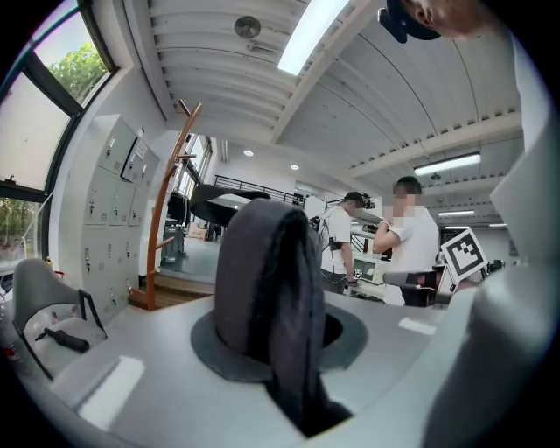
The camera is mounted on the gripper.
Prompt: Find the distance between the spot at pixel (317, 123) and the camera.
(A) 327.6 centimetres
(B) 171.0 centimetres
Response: B

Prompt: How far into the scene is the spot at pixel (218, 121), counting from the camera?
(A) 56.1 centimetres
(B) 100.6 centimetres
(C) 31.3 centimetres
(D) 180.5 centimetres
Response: D

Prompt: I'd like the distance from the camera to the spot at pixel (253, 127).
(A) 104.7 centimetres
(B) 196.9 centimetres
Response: B

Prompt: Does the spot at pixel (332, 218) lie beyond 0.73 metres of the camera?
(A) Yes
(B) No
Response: A

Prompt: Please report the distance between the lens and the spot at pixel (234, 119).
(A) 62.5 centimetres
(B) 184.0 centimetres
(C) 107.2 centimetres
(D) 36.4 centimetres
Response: B

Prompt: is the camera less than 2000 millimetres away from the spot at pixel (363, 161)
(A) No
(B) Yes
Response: A

